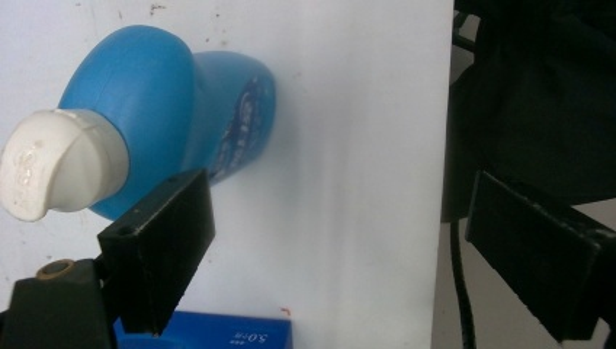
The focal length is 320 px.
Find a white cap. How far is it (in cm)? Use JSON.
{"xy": [64, 156], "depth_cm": 9.2}
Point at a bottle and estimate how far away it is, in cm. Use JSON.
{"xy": [163, 112], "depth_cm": 11.8}
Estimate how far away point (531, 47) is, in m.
0.351
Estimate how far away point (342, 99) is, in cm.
26.6
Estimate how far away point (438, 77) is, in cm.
25.3
